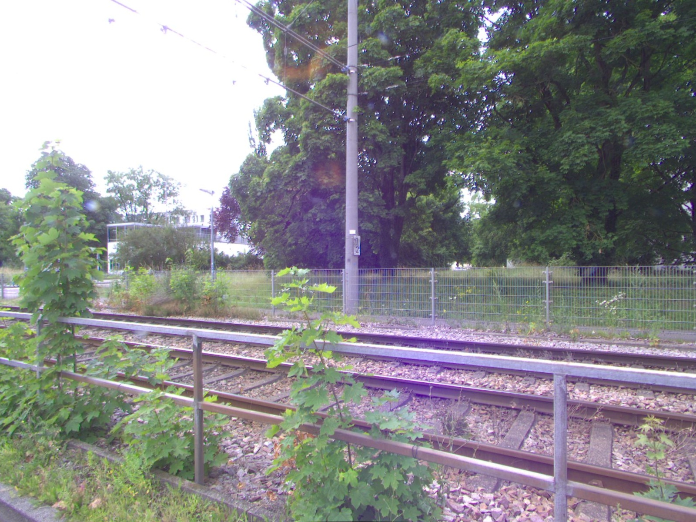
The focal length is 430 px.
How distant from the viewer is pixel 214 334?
910cm

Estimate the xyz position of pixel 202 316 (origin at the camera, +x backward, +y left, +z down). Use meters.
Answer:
(-13.49, 4.55, 1.68)

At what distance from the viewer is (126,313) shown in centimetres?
1500

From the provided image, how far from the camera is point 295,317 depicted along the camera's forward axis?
41.2 ft

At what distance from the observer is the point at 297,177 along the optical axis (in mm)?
14912

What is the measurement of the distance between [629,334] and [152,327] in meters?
11.2

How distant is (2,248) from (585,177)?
96643 mm

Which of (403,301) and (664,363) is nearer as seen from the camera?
(664,363)

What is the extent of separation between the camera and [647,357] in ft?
20.5

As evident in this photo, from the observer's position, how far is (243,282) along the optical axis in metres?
19.5

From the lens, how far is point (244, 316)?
12.8 meters

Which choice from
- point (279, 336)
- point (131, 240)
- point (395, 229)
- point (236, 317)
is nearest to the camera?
point (279, 336)

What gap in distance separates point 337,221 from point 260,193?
119 inches

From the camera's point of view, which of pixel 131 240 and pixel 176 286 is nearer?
pixel 176 286

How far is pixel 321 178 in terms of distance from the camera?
15131 mm

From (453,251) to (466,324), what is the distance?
36.6 metres

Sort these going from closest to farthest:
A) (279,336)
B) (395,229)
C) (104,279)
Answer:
(104,279), (279,336), (395,229)

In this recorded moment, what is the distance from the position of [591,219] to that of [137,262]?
25111 millimetres

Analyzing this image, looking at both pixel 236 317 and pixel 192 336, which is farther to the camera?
pixel 236 317

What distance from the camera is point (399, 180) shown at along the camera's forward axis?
24.6m

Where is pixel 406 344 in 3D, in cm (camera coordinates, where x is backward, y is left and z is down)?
(-831, -114, 158)

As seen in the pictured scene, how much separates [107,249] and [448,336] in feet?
23.4

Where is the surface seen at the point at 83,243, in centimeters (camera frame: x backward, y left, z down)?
(-385, 235, -15)
